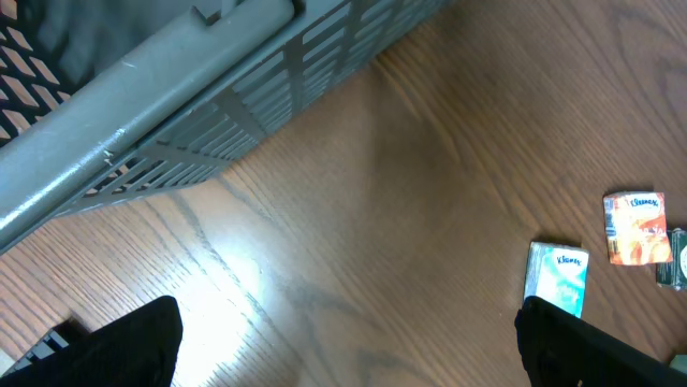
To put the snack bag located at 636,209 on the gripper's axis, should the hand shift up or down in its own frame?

Down

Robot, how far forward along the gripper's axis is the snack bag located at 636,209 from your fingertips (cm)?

About 24.2cm

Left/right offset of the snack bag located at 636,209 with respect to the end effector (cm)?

29.8cm right

